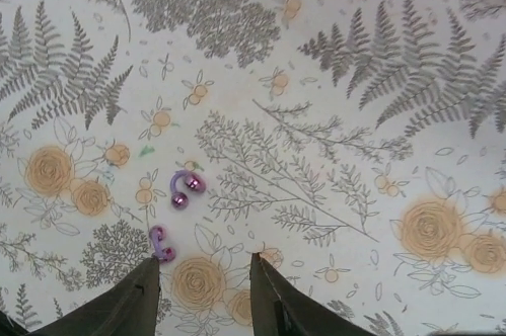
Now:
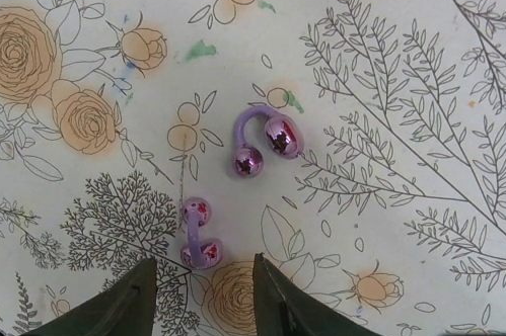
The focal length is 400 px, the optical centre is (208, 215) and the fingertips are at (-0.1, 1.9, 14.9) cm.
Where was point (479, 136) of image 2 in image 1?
[293, 165]
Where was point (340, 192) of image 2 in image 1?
[233, 208]
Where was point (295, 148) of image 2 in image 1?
[204, 189]
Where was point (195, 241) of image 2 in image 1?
[159, 252]
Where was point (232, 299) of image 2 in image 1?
[188, 284]
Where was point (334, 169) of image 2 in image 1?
[227, 196]
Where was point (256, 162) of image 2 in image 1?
[183, 199]
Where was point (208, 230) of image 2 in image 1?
[166, 244]
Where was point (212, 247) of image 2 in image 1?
[170, 254]
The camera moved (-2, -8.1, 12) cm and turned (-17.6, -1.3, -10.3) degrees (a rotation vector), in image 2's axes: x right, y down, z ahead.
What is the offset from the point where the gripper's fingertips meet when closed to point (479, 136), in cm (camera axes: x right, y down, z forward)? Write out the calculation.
In image 1: (293, 165)
Lens distortion: small
Without the rotation = (293, 165) rotated by (17.6, 1.3, 10.3) degrees = (330, 50)
Shift in x = 330 - 479 = -149 px
Pixels from centre = 330 - 208 = 122 px
Depth = (focal length × move right - pixels from centre × move ahead) / shift = (400 × (-2) - 122 × 12) / (-149) = (-800 - 1464) / (-149) = -2264 / (-149) = 15.2 cm
Right of the camera = (x - centre x) × depth / focal length = (479 - 208) × 15.2 / 400 = 10.3 cm
Down from the camera = (y - centre y) × depth / focal length = (136 - 215) × 15.2 / 400 = -3.0 cm
Offset = (right, down, depth) - fingertips = (10.3, -3.0, 15.2) - (-0.1, 1.9, 14.9) = (10.4, -4.9, 0.3) cm
If I closed now, would that point be between the fingertips? no
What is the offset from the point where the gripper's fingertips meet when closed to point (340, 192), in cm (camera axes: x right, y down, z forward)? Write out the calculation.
In image 1: (233, 208)
Lens distortion: small
Without the rotation = (233, 208) rotated by (17.6, 1.3, 10.3) degrees = (256, 87)
Shift in y = 87 - 192 = -105 px
Pixels from centre = 87 - 215 = -128 px
Depth = (focal length × move down - pixels from centre × move ahead) / shift = (400 × (-8.1) - (-128) × 12) / (-105) = (-3240 - (-1536)) / (-105) = -1704 / (-105) = 16.2 cm
Right of the camera = (x - centre x) × depth / focal length = (340 - 208) × 16.2 / 400 = 5.3 cm
Down from the camera = (y - centre y) × depth / focal length = (192 - 215) × 16.2 / 400 = -0.9 cm
Offset = (right, down, depth) - fingertips = (5.3, -0.9, 16.2) - (-0.1, 1.9, 14.9) = (5.4, -2.8, 1.3) cm
If I closed now, would that point be between the fingertips? no
